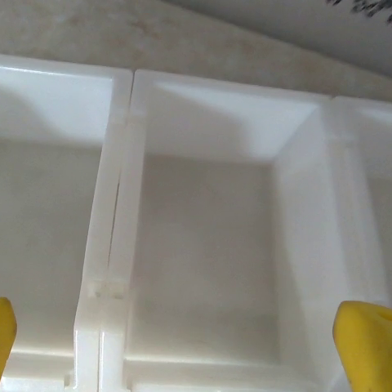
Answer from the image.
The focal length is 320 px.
measured fingertip distance to the bins at pixel (110, 229) ... 0.068 metres.
